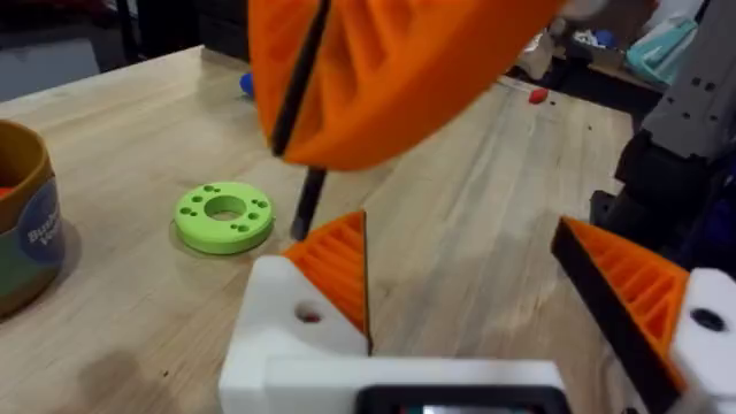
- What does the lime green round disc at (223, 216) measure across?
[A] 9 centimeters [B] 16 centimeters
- [A] 9 centimeters
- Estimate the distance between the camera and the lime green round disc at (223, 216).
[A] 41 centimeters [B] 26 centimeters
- [A] 41 centimeters
